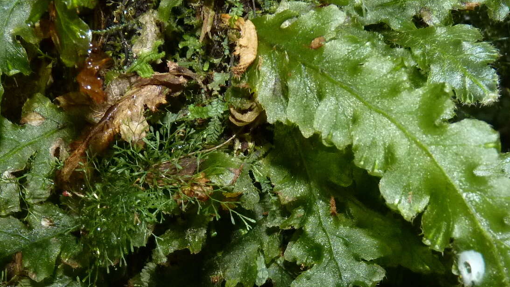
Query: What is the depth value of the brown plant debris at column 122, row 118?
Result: about 192 mm
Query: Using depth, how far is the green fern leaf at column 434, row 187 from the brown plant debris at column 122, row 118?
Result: about 79 mm
